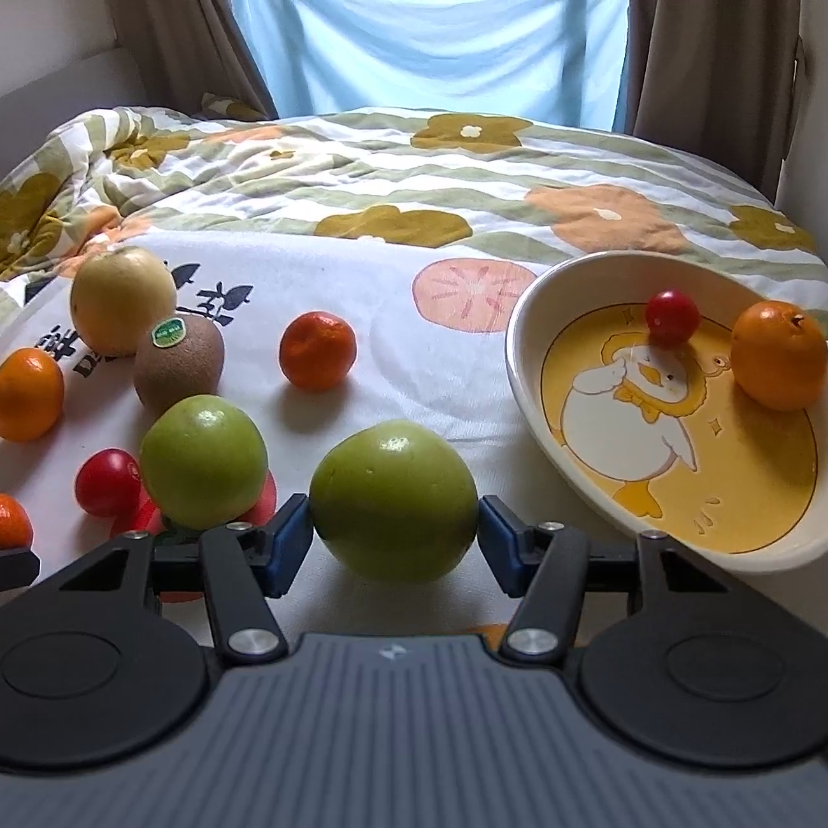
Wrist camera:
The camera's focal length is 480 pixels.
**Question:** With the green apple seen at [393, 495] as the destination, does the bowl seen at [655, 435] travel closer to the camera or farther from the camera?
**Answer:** closer

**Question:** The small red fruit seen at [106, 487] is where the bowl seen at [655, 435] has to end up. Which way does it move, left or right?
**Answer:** left

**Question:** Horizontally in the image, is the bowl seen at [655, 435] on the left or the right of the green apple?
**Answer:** right

